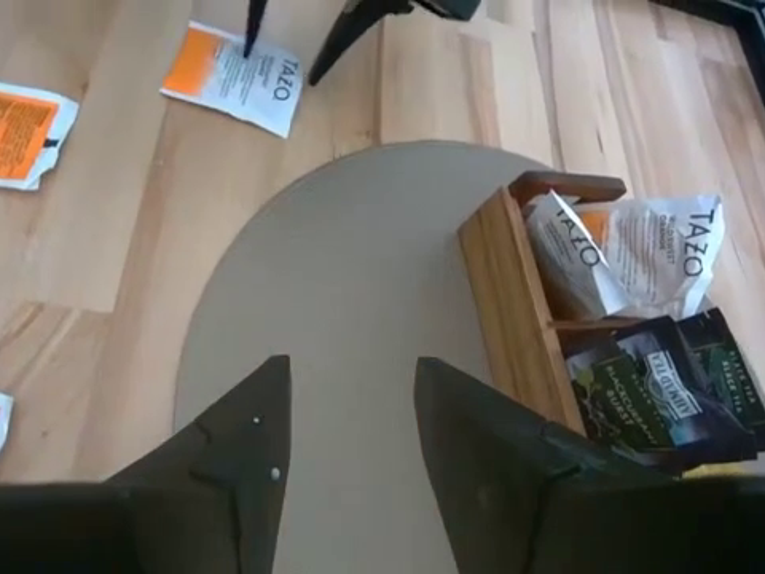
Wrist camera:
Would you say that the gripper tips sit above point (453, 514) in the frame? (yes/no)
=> yes
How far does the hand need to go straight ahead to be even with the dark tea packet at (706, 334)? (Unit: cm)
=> 13 centimetres
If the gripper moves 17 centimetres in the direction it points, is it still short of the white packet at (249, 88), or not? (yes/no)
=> yes
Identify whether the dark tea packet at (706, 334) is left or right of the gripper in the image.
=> right
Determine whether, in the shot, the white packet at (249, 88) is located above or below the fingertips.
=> above
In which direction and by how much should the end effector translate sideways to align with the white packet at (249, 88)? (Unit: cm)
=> left by 5 centimetres
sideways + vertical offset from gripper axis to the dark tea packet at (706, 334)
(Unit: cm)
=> right by 18 centimetres, down by 5 centimetres
